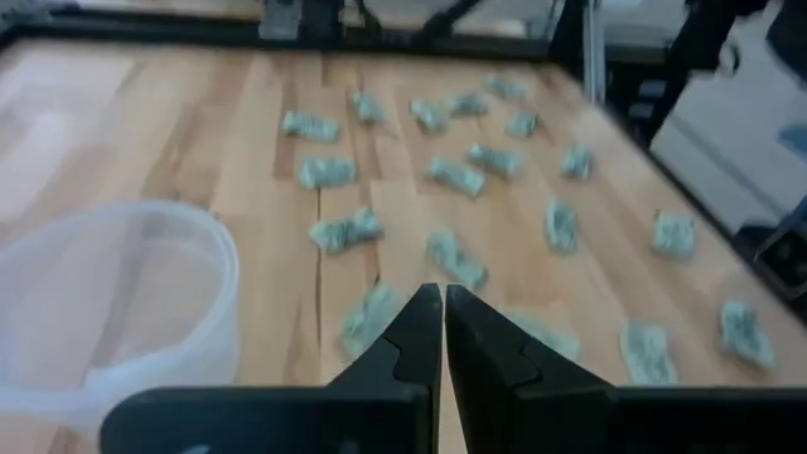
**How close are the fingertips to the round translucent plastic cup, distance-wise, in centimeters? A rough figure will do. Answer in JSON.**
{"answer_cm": 26}

